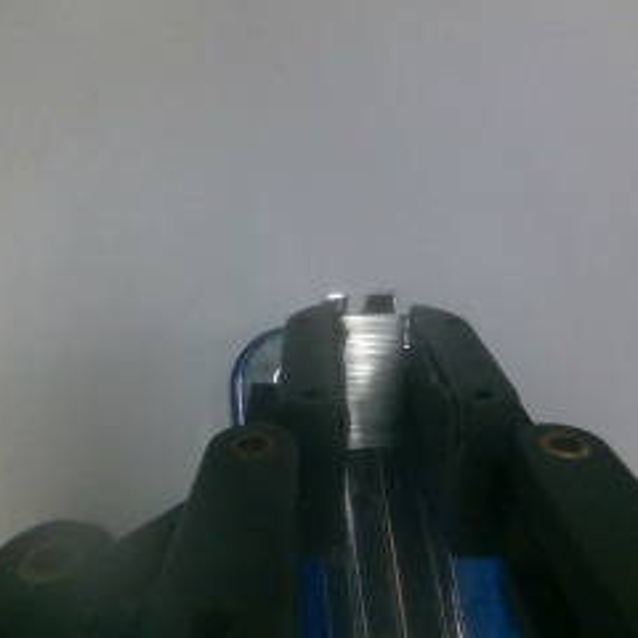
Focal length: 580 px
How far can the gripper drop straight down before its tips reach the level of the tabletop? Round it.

4 cm.

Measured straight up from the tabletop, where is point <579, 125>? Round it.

0 cm.

